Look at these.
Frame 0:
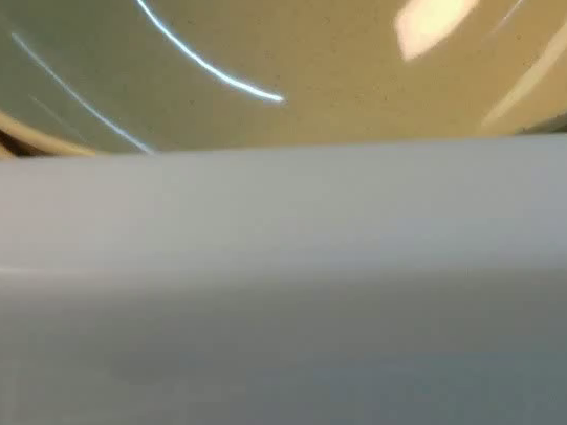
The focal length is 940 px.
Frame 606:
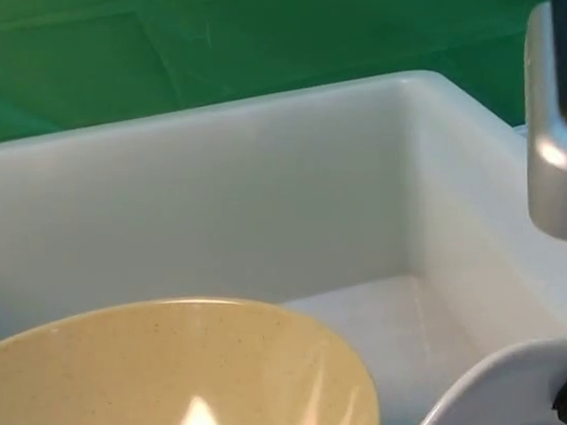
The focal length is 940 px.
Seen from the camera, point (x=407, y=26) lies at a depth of 693 millimeters.
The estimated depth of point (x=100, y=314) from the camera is 455 millimeters.
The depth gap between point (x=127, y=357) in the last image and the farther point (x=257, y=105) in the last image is 200 millimeters.
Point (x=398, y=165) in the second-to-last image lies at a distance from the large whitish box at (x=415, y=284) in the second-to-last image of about 21 millimeters.
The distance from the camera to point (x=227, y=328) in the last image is 451 millimeters.
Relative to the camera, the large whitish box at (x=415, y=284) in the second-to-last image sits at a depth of 138 millimeters.
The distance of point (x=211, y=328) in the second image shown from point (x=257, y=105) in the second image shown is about 240 millimeters.
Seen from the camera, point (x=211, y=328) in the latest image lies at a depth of 453 millimeters.
